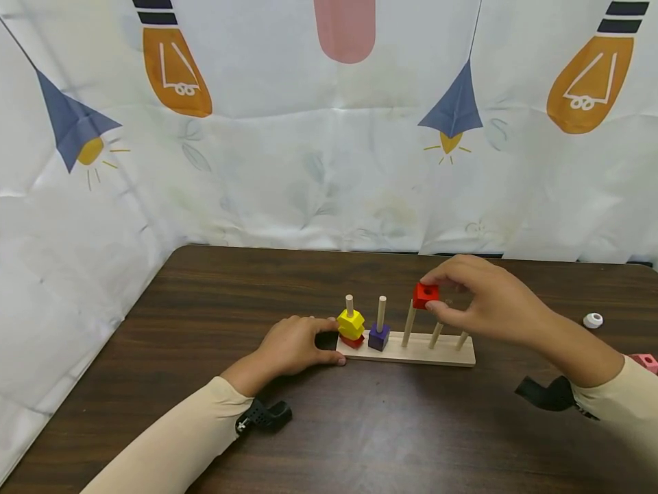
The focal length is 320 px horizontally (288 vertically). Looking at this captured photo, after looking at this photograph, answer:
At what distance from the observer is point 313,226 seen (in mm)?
654

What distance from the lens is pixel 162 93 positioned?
484 millimetres

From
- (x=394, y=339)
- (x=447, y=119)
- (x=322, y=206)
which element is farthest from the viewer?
(x=322, y=206)

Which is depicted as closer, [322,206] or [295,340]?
[295,340]

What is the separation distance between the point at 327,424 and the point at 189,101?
53.7cm

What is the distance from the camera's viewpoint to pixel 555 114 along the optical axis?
0.405m

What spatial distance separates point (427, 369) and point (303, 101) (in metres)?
0.483

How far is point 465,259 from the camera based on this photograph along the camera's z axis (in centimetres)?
33.8

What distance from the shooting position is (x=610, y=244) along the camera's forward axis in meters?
0.572

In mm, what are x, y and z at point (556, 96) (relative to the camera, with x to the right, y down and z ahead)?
(303, -223, 393)

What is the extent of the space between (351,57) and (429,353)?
48.4 cm

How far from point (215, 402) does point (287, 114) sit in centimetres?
43.3

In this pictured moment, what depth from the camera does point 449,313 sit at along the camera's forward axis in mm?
327

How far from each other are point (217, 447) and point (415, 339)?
30.6 cm

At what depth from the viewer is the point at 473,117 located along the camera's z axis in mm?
441

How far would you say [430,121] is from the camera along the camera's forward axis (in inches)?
18.27

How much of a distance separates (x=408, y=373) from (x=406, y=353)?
3.3 centimetres

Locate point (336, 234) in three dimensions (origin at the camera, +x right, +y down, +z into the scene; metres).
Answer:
(0.016, -0.029, 0.661)

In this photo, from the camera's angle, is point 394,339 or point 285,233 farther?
point 285,233

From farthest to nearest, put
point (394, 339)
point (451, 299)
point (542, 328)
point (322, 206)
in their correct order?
point (322, 206)
point (394, 339)
point (451, 299)
point (542, 328)

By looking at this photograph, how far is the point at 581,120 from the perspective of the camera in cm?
38.6

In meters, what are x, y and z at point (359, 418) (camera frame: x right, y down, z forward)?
(0.043, 0.264, 0.439)

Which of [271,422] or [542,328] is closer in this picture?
[542,328]
